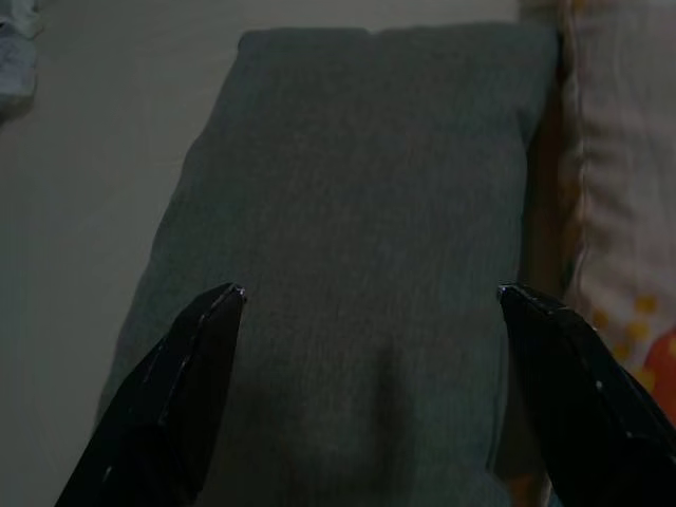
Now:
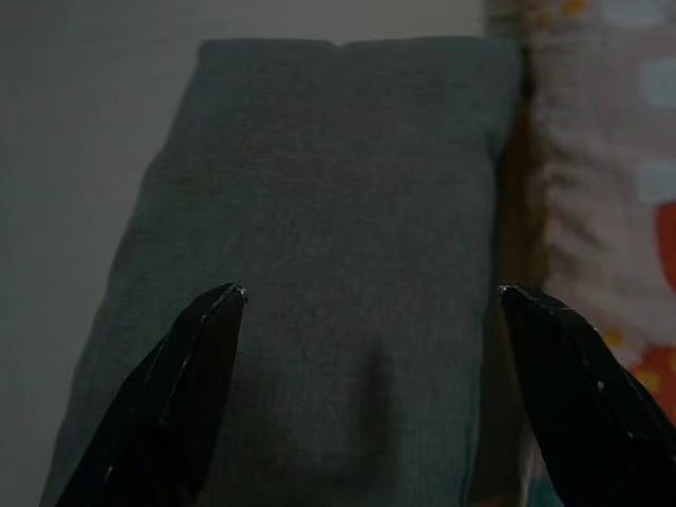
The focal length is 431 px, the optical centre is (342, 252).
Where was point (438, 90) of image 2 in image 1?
[471, 72]
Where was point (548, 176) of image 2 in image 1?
[582, 153]
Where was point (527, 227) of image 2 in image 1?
[560, 206]
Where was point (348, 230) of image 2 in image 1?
[379, 203]
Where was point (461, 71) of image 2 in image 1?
[493, 54]
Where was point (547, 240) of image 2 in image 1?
[580, 216]
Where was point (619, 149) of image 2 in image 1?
[656, 122]
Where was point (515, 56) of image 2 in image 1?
[550, 40]
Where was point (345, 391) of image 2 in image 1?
[374, 354]
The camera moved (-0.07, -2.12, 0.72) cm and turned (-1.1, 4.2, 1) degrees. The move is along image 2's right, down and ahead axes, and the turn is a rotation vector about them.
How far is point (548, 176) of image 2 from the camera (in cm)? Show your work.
Match in image 1: (582, 153)
Lens distortion: small
Without the rotation = (582, 153) rotated by (1.1, -4.2, -1) degrees = (541, 144)
Disparity in y = 144 - 176 = -32 px
Pixels from centre = 144 - 252 = -108 px
Depth = (focal length · move down - pixels from centre · move ahead) / disparity = (431 · (-2.12) - (-108) · 0.72) / (-32) = (-913.72 - (-77.76)) / (-32) = -835.96 / (-32) = 26.1 cm
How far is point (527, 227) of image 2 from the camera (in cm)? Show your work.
Match in image 1: (560, 206)
Lens distortion: small
Without the rotation = (560, 206) rotated by (1.1, -4.2, -1) degrees = (521, 196)
Disparity in y = 196 - 227 = -31 px
Pixels from centre = 196 - 252 = -56 px
Depth = (focal length · move down - pixels from centre · move ahead) / disparity = (431 · (-2.12) - (-56) · 0.72) / (-31) = (-913.72 - (-40.32)) / (-31) = -873.4 / (-31) = 28.2 cm
